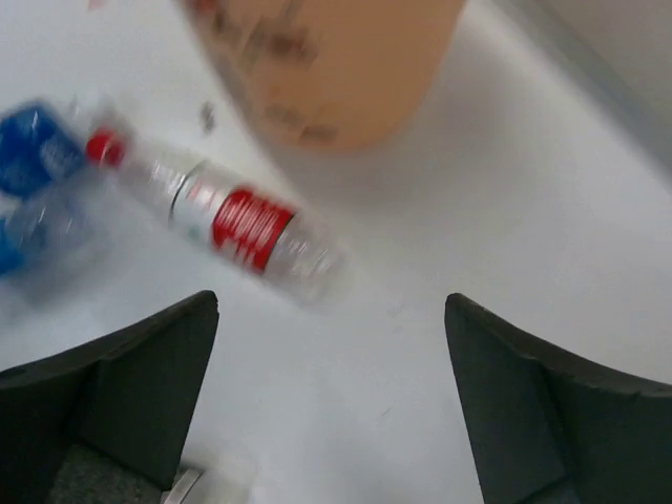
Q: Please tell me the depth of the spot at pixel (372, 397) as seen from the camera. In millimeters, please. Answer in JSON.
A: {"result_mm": 351}
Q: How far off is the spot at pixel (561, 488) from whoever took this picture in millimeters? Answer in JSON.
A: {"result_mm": 72}
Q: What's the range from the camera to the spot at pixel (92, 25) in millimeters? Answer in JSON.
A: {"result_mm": 416}
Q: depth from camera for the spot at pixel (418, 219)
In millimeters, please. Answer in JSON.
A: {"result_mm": 385}
